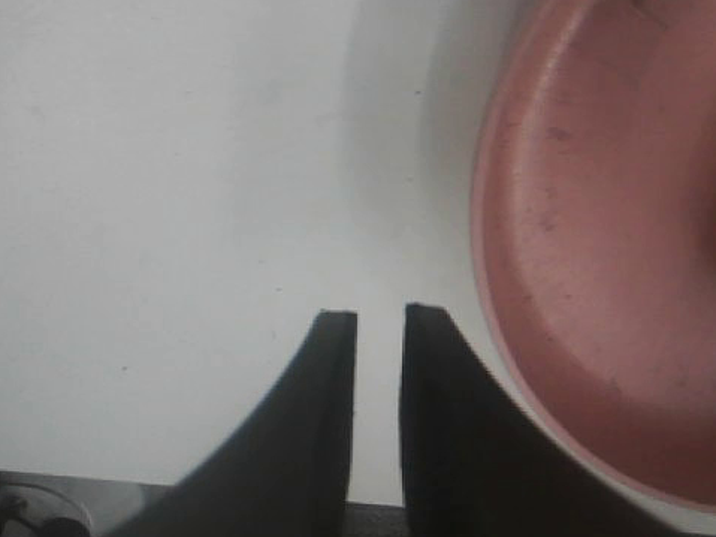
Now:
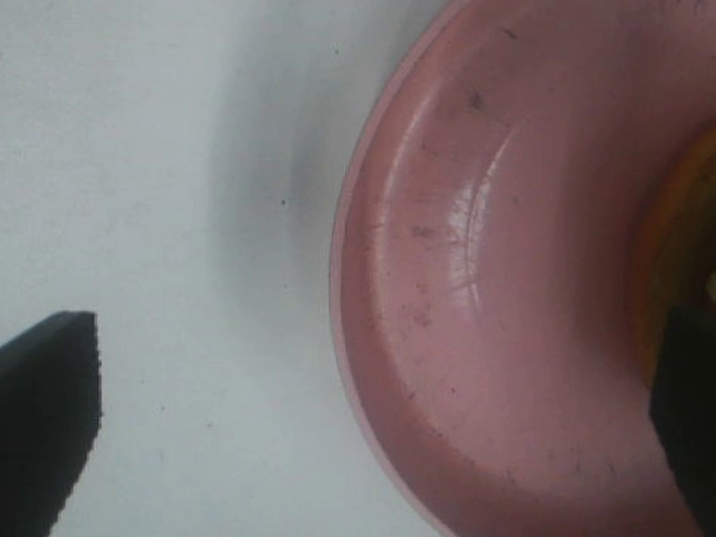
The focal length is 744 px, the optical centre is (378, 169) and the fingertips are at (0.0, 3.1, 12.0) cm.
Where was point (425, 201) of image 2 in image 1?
[567, 102]
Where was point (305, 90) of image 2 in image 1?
out of view
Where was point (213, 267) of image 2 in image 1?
[341, 153]
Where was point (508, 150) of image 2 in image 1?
[664, 54]
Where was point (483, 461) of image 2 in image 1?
[590, 366]
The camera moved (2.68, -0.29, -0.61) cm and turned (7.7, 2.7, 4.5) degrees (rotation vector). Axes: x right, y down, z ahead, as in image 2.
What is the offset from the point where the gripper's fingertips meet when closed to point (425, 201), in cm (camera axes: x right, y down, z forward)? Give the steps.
Same point in image 1: (567, 102)
Lens distortion: small
With the camera's turn undone = (567, 102) rotated by (-7.7, -2.7, -4.5) degrees = (528, 189)
Disparity in x = 528 - 425 = 103 px
Pixels from centre = 528 - 378 = 150 px
Depth = (focal length * move right - pixels from centre * move ahead) / disparity = (744 * 2.68 - 150 * (-0.61)) / 103 = (1993.92 - (-91.5)) / 103 = 2085.42 / 103 = 20.2 cm
Right of the camera = (x - centre x) * depth / focal length = (425 - 378) * 20.2 / 744 = 1.3 cm
Down from the camera = (y - centre y) * depth / focal length = (201 - 169) * 20.2 / 744 = 0.9 cm
Offset = (right, down, depth) - fingertips = (1.3, 0.9, 20.2) - (0.0, 3.1, 12.0) = (1.3, -2.2, 8.2) cm
Between the fingers? no
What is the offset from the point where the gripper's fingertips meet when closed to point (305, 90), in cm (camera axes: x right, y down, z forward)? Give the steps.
Same point in image 1: out of view, so can't triangulate
Depth ~ 19.6 cm
Right of the camera = (x - centre x) * depth / focal length = (305 - 378) * 19.6 / 744 = -1.9 cm
Down from the camera = (y - centre y) * depth / focal length = (90 - 169) * 19.6 / 744 = -2.1 cm
Offset = (right, down, depth) - fingertips = (-1.9, -2.1, 19.6) - (0.0, 3.1, 12.0) = (-1.9, -5.2, 7.6) cm
Between the fingers? no
